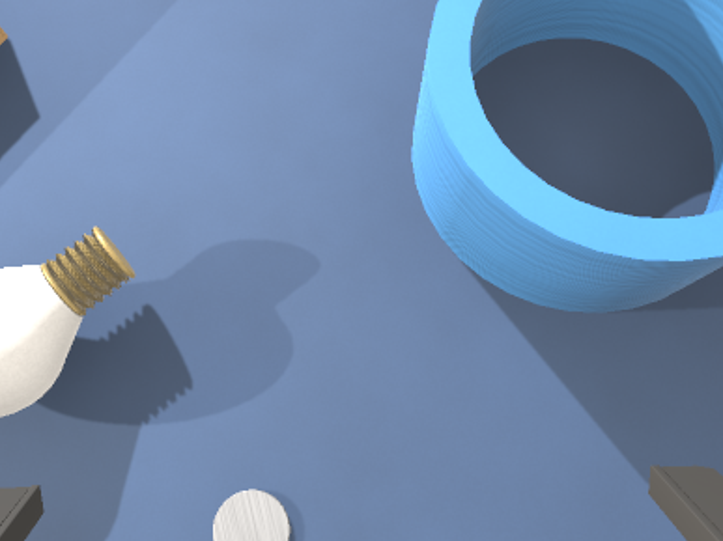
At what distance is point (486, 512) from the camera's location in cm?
17.5

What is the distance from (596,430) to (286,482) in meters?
0.081

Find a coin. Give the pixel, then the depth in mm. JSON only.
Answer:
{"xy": [251, 530], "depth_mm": 171}

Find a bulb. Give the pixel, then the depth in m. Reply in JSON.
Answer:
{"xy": [6, 329], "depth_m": 0.154}

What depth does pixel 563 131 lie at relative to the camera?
0.671 feet

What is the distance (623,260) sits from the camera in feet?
0.478

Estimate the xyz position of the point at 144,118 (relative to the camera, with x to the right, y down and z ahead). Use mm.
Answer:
(-66, -46, 205)

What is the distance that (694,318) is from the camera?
190 mm

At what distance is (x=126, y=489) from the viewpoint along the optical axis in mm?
176

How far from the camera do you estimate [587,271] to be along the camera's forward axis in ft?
0.514

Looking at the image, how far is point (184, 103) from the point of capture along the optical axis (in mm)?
206

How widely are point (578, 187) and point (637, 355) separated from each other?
0.161 feet

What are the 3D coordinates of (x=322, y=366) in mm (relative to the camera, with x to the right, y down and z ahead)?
(-11, 26, 185)

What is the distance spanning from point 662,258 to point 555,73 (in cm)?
8.7

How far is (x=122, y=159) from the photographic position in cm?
20.1
